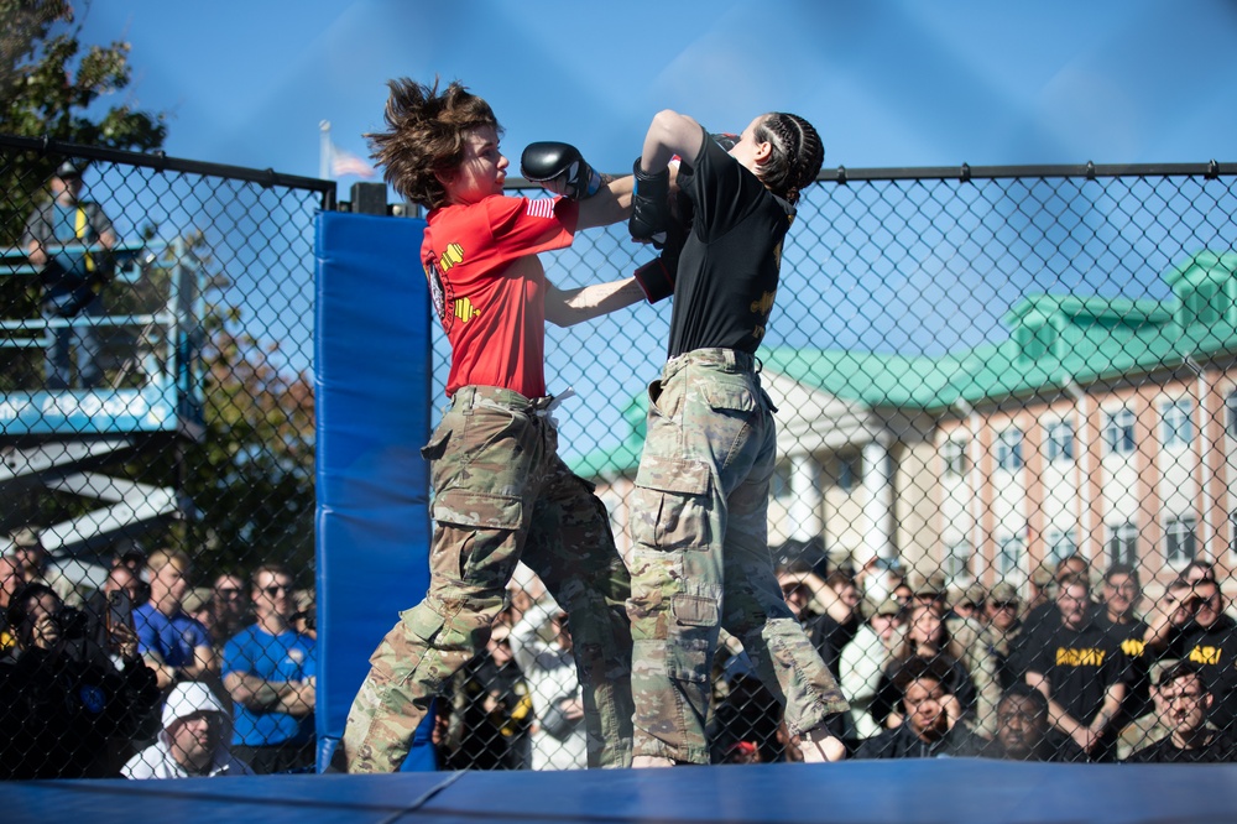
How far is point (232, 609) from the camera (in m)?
9.883
